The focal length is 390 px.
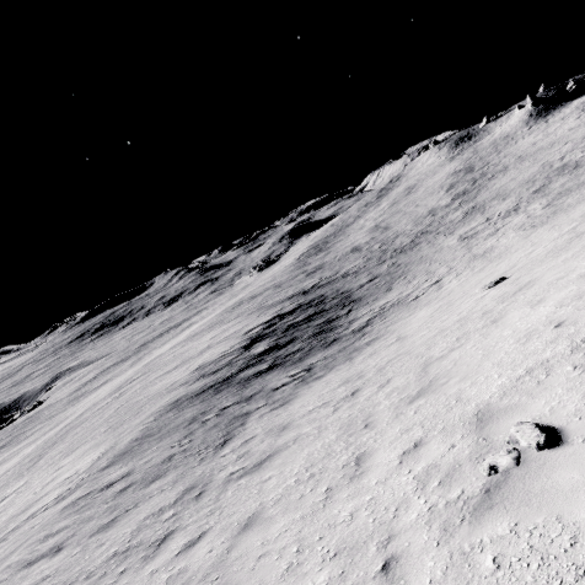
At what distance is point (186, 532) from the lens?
7.47 m

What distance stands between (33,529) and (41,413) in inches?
2515

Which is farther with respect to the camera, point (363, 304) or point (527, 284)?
point (363, 304)

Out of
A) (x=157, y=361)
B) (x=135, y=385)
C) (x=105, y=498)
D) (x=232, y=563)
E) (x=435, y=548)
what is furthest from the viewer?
(x=157, y=361)

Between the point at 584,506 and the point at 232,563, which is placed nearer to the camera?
the point at 584,506

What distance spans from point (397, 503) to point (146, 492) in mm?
8044

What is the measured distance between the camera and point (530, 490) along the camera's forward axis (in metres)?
4.15

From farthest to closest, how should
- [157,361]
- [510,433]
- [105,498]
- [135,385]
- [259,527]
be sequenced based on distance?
[157,361] → [135,385] → [105,498] → [259,527] → [510,433]

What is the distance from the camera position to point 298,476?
760 cm

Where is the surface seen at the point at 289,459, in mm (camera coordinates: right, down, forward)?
(-95, 3628, 8674)

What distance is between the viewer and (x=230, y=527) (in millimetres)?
6834

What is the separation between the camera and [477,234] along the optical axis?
31649 millimetres

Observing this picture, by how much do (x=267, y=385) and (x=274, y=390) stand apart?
1.09 meters

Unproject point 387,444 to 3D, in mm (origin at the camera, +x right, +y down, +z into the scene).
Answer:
(1647, 2666, 7086)

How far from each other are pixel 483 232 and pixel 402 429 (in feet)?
90.7

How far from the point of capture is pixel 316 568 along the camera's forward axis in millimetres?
4823

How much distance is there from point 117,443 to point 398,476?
15062 mm

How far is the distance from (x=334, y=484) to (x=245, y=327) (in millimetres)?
27206

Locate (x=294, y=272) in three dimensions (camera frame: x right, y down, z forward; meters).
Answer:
(0.12, -3.39, 66.42)

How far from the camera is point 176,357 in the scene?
3452 centimetres

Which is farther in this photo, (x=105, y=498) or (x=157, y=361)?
(x=157, y=361)

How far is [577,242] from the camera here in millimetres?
13756

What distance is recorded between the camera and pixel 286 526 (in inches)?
238
